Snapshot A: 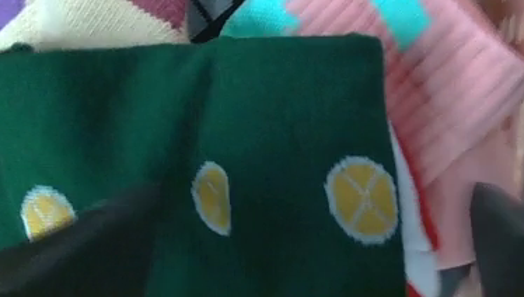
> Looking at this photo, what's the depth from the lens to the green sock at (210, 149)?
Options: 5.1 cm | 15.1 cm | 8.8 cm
15.1 cm
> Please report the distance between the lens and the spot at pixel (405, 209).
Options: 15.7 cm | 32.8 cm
15.7 cm
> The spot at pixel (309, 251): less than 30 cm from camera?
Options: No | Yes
Yes
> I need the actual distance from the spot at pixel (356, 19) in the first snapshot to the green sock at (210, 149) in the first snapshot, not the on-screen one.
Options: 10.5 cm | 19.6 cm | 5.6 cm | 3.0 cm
5.6 cm
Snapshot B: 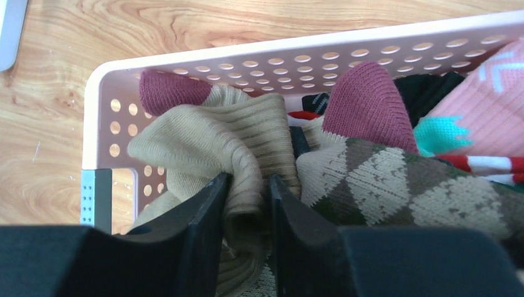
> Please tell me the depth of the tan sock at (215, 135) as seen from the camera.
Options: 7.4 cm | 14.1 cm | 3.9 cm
14.1 cm
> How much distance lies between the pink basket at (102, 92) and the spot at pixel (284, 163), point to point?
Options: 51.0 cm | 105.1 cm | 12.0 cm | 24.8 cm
12.0 cm
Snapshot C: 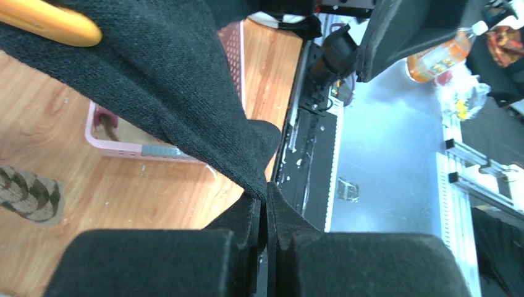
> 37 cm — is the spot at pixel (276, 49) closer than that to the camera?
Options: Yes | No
No
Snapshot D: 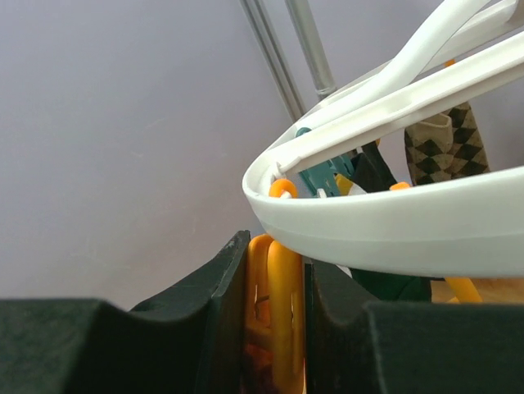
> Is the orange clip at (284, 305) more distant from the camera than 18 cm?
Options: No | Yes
No
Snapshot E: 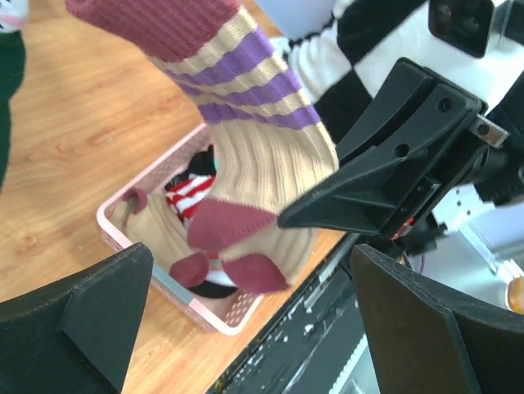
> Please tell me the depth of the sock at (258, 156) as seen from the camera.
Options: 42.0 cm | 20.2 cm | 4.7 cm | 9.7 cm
20.2 cm
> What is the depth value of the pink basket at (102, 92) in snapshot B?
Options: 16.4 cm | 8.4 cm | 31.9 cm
16.4 cm
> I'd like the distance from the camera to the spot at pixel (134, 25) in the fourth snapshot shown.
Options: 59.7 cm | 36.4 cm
59.7 cm
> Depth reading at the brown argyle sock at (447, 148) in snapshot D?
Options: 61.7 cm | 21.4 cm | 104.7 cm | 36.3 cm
36.3 cm
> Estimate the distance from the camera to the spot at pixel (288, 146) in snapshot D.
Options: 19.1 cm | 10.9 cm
19.1 cm
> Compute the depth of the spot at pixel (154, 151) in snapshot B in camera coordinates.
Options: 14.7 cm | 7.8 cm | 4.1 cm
14.7 cm
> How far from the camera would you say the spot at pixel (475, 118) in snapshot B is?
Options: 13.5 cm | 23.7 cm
13.5 cm
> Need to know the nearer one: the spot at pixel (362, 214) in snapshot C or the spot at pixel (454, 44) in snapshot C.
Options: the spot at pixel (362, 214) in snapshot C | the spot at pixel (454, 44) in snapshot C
the spot at pixel (362, 214) in snapshot C
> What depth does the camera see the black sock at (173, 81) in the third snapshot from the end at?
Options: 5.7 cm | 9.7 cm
9.7 cm
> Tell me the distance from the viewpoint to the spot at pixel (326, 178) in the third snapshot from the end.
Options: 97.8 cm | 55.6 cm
55.6 cm
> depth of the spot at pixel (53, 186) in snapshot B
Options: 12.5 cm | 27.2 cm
27.2 cm
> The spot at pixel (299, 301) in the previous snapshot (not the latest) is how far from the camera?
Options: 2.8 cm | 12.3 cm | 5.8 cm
12.3 cm
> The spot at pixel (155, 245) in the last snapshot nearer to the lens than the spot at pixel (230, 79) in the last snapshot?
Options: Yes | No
No
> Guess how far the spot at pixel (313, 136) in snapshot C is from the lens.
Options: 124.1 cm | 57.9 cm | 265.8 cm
57.9 cm
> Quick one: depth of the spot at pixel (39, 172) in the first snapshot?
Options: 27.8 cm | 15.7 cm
15.7 cm
